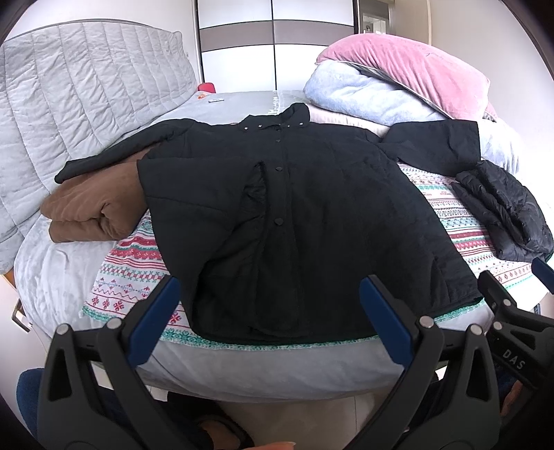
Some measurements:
Tell me by how much the point at 436,236 is farther from the camera than the point at 233,282.

around 5.0 cm

What is the direct line distance between the point at 418,136 and the point at 342,142?

around 24.6 cm

Tell me the distance from the viewpoint to the point at 315,192.

around 36.3 cm

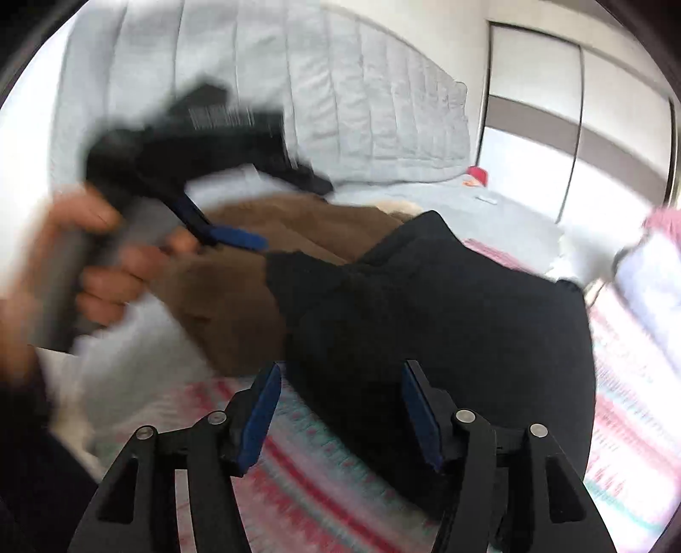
Tell me by how much the point at 289,431 is farther from the camera than the point at 306,507.

around 3.7 cm

What is the direct line distance between the point at 407,140 and the point at 528,160?

around 131.8 cm

Tell me the distance from the viewpoint to the point at 496,146.

around 157.4 cm

